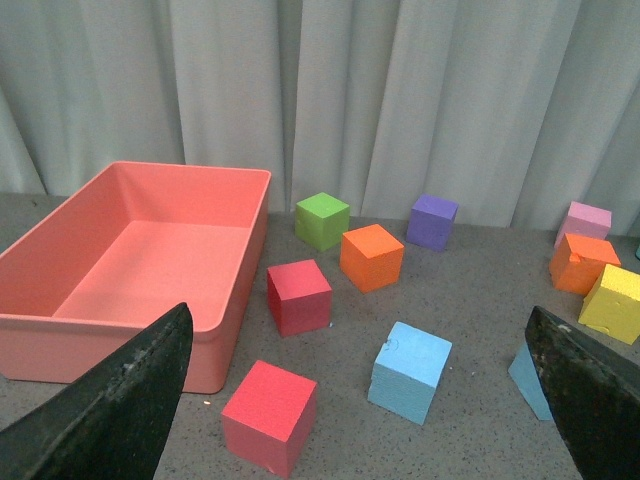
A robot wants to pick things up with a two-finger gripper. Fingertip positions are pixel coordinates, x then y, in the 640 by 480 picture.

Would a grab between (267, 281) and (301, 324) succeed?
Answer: No

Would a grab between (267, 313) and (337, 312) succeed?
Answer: Yes

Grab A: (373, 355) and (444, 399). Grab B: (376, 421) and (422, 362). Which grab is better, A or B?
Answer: A

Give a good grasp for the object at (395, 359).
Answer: [[371, 357], [449, 390]]

